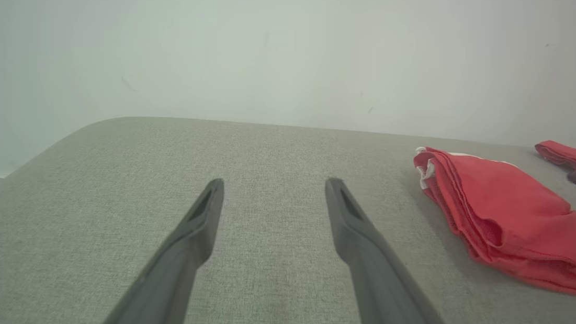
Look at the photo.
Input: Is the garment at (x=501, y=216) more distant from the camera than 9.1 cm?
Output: yes
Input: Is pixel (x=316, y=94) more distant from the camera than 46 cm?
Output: yes
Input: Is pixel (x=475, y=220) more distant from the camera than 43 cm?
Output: no
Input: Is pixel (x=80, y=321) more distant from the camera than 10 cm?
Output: yes
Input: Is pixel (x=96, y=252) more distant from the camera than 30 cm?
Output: no
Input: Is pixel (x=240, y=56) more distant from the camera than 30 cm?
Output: yes
